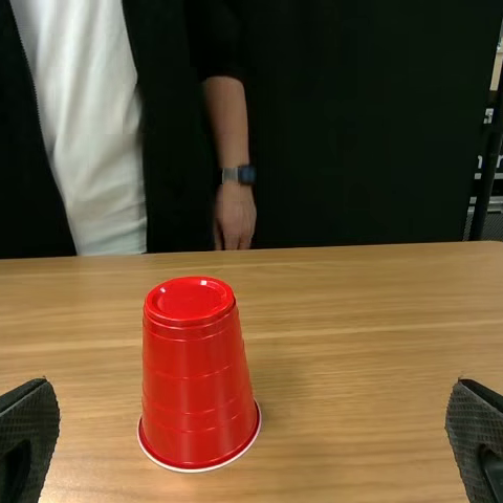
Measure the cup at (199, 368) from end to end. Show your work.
Actual span ≈ 13.4 cm
Edge pixels: (199, 277), (199, 471)
Span in the image = 471 − 277 = 194 px
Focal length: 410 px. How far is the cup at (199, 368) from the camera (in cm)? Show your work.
Depth = focal length × actual span / span in the image = 410 × 13.4 / 194 = 28.3 cm
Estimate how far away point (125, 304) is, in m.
0.49
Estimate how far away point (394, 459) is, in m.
0.29
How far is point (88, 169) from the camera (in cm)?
61.9
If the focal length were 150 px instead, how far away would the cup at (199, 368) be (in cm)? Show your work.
Depth = focal length × actual span / span in the image = 150 × 13.4 / 194 = 10.4 cm
